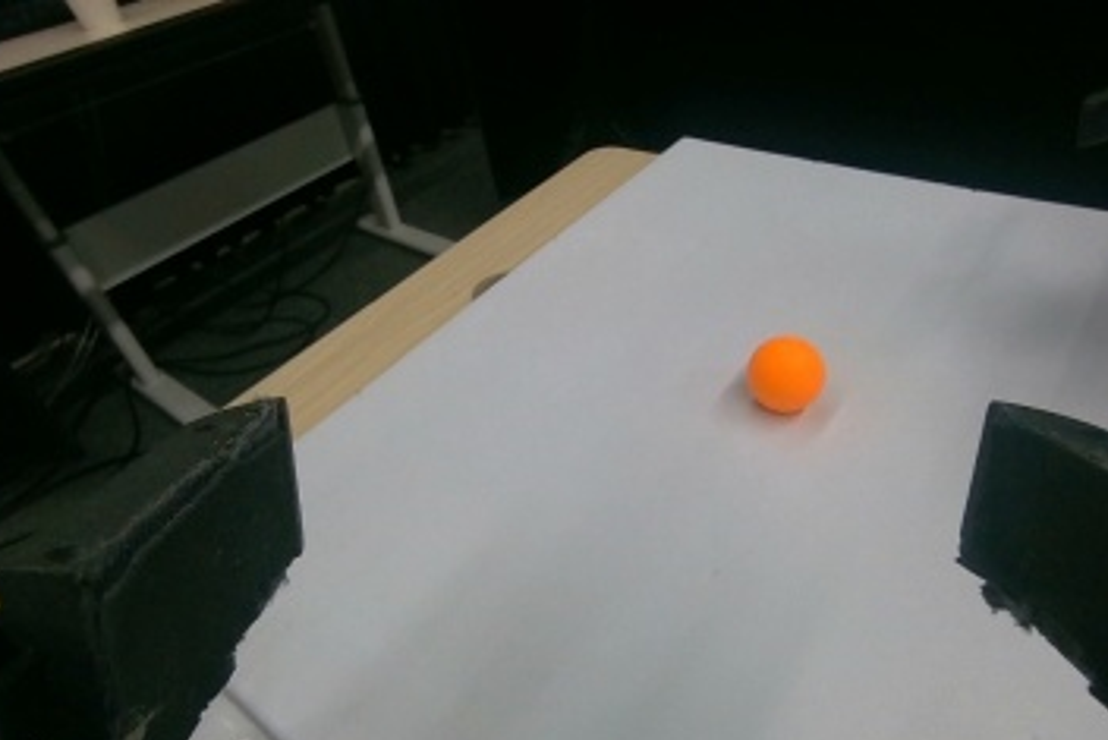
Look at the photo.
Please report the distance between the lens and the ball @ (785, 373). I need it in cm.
The camera is 35.0 centimetres from the ball @ (785, 373).

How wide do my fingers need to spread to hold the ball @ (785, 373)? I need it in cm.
Somewhere near 4.0 centimetres.

